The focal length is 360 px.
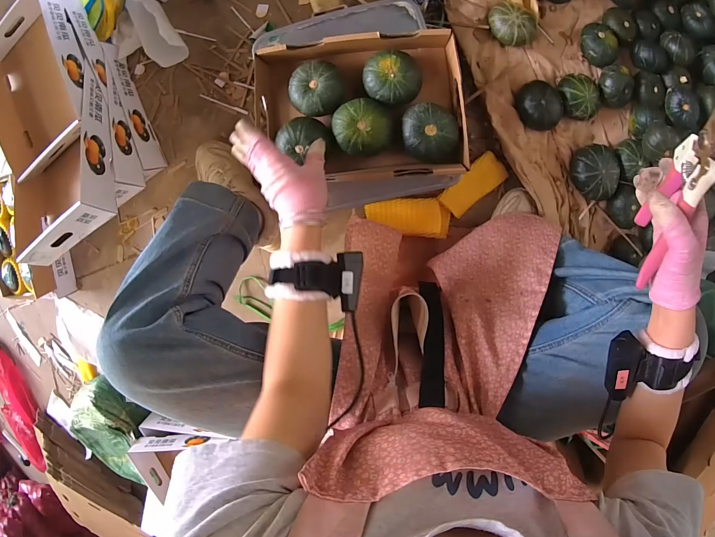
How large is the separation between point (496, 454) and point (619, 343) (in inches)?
6.64

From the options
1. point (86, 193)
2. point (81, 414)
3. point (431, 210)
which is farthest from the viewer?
point (81, 414)

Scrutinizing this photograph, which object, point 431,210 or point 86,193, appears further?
point 431,210

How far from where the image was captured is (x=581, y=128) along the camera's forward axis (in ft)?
1.877

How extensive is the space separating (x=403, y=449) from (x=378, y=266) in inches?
15.62

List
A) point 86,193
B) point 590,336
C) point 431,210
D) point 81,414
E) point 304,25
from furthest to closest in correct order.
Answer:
point 81,414 > point 431,210 > point 304,25 > point 86,193 > point 590,336

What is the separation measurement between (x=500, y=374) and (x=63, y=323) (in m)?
1.180

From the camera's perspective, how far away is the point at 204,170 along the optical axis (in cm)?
62.8

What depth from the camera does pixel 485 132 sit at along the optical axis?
24.14 inches

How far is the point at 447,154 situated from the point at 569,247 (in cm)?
24.8

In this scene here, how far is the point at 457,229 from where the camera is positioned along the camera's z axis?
676 mm

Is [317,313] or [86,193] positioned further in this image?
[86,193]

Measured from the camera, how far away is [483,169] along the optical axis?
0.620m

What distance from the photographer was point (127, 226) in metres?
0.738

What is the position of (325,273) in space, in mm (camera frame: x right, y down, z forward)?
(-36, 5, 401)

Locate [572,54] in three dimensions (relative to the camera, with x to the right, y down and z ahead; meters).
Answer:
(0.434, -0.405, 0.519)

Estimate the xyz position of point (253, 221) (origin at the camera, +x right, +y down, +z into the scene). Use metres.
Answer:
(-0.173, -0.077, 0.581)

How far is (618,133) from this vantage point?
0.559 meters

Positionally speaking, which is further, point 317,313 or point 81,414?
point 81,414

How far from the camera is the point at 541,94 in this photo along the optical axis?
0.513 meters

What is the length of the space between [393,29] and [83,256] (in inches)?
36.70

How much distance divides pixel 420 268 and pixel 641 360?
0.482 meters

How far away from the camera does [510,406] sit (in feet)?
1.318
